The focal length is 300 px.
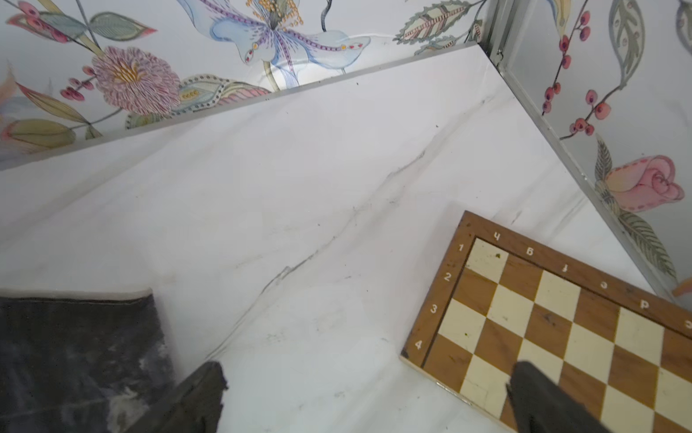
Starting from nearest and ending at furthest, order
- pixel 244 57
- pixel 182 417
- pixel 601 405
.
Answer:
pixel 182 417 → pixel 601 405 → pixel 244 57

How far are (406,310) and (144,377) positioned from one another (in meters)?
0.202

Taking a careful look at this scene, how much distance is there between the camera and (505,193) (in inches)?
10.98

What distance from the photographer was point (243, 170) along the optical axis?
0.334 meters

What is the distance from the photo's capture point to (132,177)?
34.9 cm

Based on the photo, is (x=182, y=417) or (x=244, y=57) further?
(x=244, y=57)

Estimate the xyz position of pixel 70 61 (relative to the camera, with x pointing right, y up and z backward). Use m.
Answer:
(-0.304, 0.161, -0.347)

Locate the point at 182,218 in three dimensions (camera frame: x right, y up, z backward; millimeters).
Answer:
(-166, -2, -316)

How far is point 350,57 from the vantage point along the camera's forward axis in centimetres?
40.7

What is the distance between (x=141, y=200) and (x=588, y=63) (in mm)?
489

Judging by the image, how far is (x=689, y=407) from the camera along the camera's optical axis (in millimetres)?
167

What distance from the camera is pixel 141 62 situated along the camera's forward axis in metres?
0.364

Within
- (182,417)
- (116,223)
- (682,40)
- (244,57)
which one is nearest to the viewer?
(182,417)

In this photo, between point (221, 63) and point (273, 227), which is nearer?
point (273, 227)

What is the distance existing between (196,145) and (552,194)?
38.5cm

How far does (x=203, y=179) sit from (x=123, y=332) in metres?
0.155

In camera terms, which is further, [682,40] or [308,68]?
[308,68]

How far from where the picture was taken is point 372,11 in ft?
1.210

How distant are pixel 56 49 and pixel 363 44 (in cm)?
34.3

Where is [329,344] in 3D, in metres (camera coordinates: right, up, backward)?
(-0.013, -0.096, -0.243)

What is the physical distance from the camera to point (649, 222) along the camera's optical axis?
268 millimetres

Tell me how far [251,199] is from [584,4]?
384 mm

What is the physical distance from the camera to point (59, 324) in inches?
8.12
